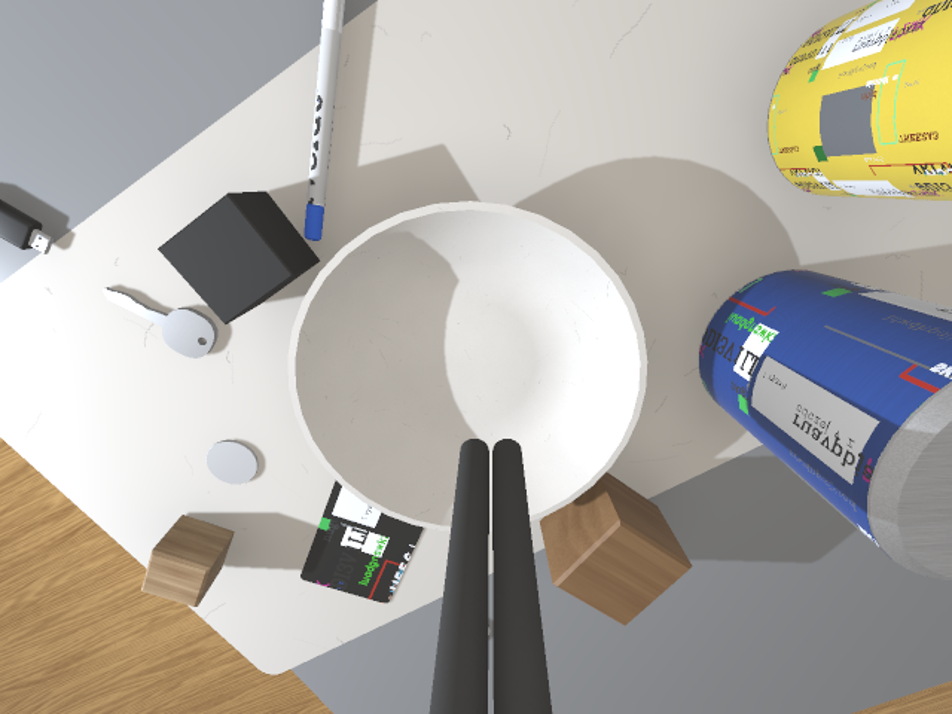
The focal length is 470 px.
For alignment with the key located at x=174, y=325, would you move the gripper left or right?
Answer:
left
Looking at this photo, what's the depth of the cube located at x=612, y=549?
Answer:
~0.209 meters
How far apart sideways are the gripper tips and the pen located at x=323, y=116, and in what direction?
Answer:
0.066 meters left
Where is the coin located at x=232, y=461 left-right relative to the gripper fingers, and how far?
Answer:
0.132 meters left
